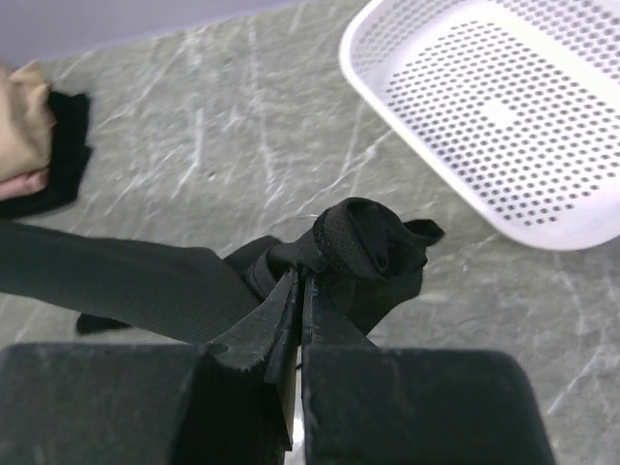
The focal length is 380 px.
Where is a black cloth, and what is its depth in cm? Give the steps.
Position in the image: (70, 110)
Opposite edges: (31, 214), (86, 95)
Size in pixels = sqrt((86 - 31)^2 + (214 - 95)^2) = 131 px
Real size ≈ 23.1 cm
Distance = focal length * real size / size in pixels = 380 * 23.1 / 131 = 67.0 cm
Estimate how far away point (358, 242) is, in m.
0.141
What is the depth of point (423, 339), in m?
0.412
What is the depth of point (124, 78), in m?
0.674
